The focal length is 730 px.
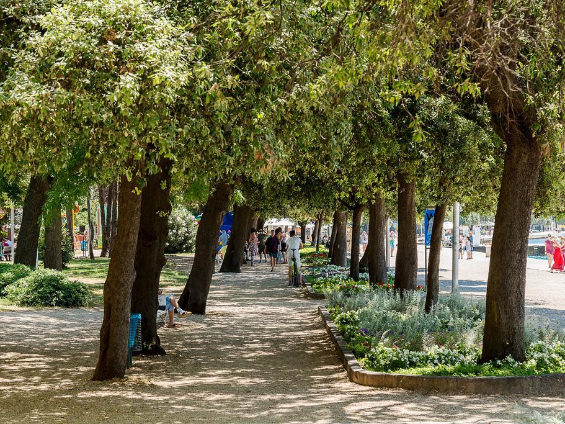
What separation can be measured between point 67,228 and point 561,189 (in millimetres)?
31031

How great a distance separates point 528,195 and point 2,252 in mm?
35151

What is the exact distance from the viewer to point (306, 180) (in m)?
22.1

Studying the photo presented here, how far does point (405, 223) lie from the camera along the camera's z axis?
53.6 feet

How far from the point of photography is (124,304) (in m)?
9.07

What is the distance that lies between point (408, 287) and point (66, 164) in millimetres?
10453

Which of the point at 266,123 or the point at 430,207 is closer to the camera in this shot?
the point at 266,123

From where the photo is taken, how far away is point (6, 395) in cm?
832

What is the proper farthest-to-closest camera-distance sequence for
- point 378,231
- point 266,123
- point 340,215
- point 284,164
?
1. point 340,215
2. point 378,231
3. point 284,164
4. point 266,123

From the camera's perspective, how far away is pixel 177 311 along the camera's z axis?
1623 centimetres

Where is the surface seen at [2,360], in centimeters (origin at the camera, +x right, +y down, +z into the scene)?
(-410, 218, 1075)

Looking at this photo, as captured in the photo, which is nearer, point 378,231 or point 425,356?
point 425,356

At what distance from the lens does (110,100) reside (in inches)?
260

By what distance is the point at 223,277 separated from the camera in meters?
29.5

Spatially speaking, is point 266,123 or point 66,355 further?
point 66,355

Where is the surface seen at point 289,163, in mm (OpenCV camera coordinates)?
(134, -868, 13109)

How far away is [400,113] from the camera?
42.0ft

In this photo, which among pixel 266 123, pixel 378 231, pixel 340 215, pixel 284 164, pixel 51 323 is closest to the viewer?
pixel 266 123

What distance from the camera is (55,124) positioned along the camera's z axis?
718cm

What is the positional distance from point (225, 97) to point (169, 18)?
1.32 metres

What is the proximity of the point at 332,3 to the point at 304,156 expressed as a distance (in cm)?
495

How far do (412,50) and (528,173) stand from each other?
2849 mm

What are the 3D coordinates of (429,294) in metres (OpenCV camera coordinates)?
(2.82, 1.58, 14.01)
